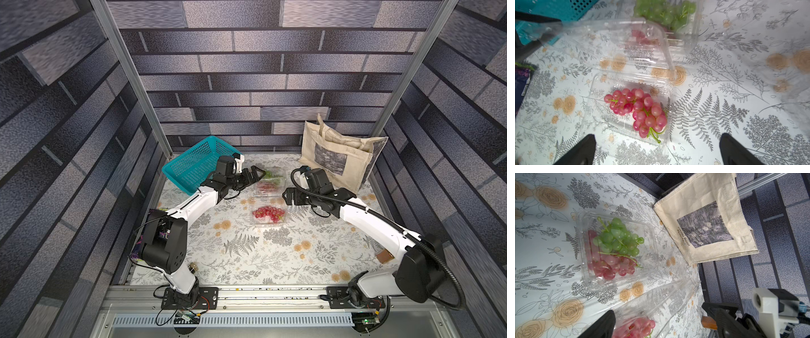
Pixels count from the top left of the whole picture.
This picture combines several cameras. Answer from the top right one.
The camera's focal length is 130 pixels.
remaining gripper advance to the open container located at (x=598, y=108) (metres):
0.171
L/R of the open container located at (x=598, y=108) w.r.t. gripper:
left
